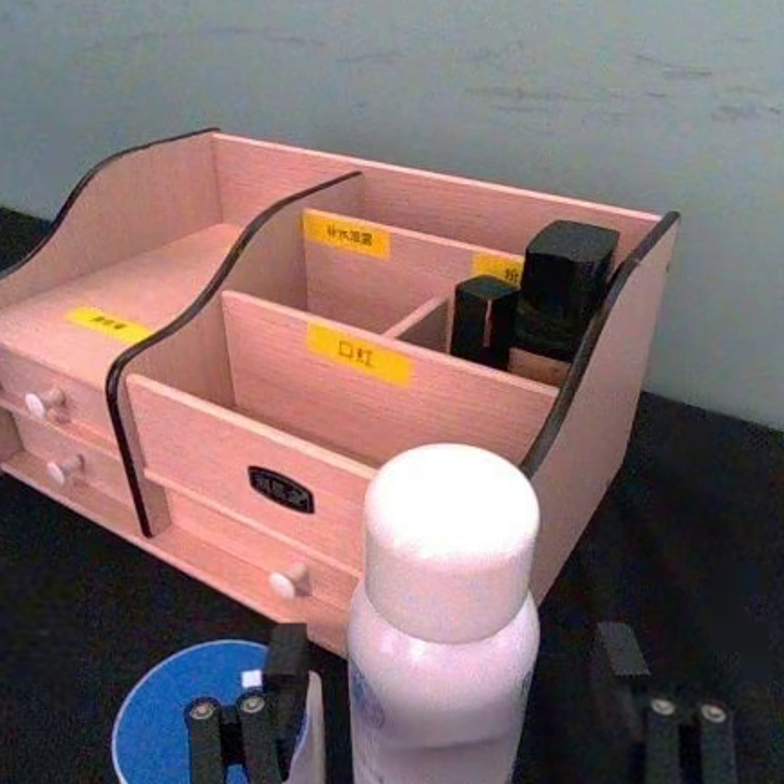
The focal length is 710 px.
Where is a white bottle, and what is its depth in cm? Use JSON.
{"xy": [445, 624], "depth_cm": 13.9}
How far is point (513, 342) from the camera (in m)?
0.27
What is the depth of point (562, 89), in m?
0.40
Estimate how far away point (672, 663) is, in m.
0.28
